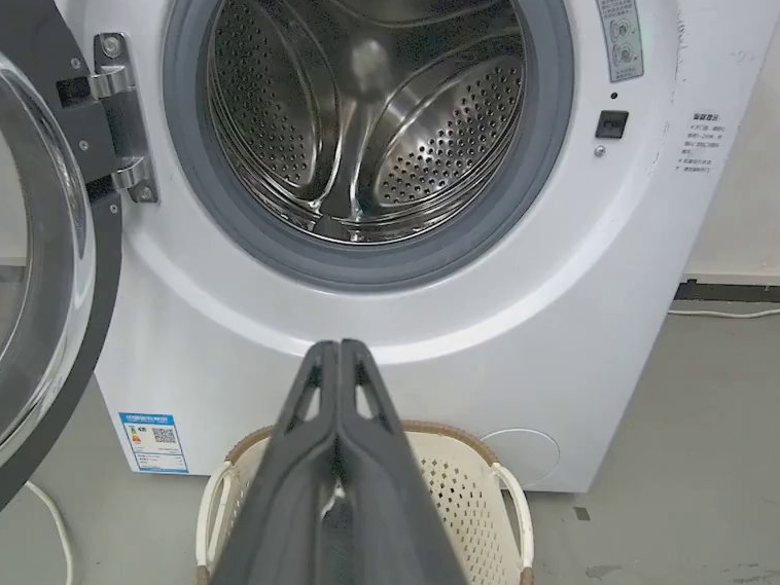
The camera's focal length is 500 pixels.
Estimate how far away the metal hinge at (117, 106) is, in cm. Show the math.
True span ~ 13.8 cm
Edges: (103, 33), (137, 201)
Apparent span = sqrt((137 - 103)**2 + (201 - 33)**2) = 171 px
Depth = focal length * true span / apparent span = 500 * 13.8 / 171 = 40.4 cm
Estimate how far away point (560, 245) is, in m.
0.466
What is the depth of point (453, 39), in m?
0.653
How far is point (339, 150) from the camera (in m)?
0.756
